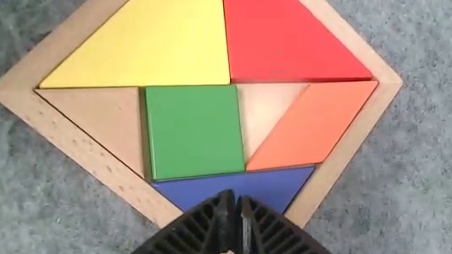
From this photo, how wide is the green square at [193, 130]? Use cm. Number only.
3.6

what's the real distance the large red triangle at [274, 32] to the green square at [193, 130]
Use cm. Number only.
5.6

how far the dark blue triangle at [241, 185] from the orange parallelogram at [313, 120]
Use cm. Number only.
4.3

